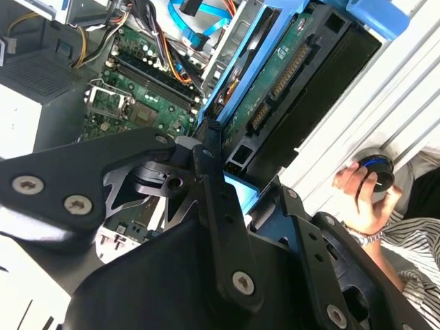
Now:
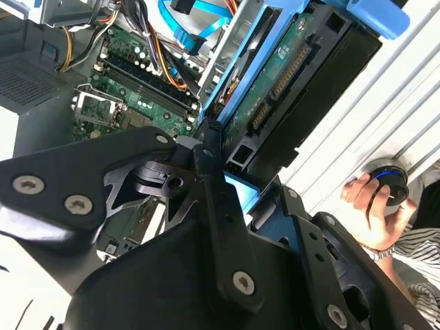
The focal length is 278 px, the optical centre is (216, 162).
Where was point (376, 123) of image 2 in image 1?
[364, 115]
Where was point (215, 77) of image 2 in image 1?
[217, 72]
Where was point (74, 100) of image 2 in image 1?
[87, 93]
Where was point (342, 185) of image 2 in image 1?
[333, 174]
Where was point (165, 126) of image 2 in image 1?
[170, 118]
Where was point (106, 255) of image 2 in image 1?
[117, 234]
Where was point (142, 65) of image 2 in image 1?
[150, 62]
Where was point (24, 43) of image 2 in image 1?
[41, 42]
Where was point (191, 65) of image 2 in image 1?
[194, 62]
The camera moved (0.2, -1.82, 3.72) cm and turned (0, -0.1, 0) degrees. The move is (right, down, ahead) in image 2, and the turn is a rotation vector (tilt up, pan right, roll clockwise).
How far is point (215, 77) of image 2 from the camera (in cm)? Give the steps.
In image 1: (217, 72)
Lens distortion: small
Without the rotation = (217, 72) rotated by (0, 0.1, 0) degrees = (217, 72)
Disparity in y = 72 - 77 = -5 px, too small to triangulate
Depth by eye ≈ 26.8 cm
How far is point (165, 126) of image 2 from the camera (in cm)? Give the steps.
In image 1: (170, 118)
Lens distortion: small
Without the rotation = (170, 118) rotated by (0, 0.1, 0) degrees = (170, 118)
Disparity in y = 118 - 126 = -8 px, too small to triangulate
Depth by eye ≈ 44.1 cm
